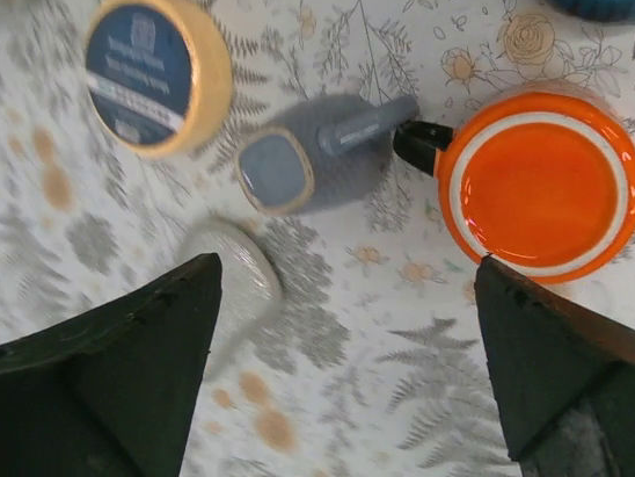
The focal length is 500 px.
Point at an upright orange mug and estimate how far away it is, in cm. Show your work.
Pixel: (537, 193)
Edges: (512, 96), (570, 280)
Size in pixels = sqrt((570 - 512)^2 + (280 - 96)^2) = 193 px
Real size: about 8.0 cm
Distance from the camera = focal length * real size / size in pixels = 500 * 8.0 / 193 = 20.7 cm
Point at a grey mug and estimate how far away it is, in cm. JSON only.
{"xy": [316, 158], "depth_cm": 24.2}
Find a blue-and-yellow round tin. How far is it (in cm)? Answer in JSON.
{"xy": [154, 72], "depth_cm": 32.3}
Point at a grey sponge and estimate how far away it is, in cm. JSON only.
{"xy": [234, 281], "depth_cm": 37.0}
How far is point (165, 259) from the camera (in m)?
0.41
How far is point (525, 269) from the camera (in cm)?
21.3
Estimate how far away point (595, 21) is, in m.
0.21
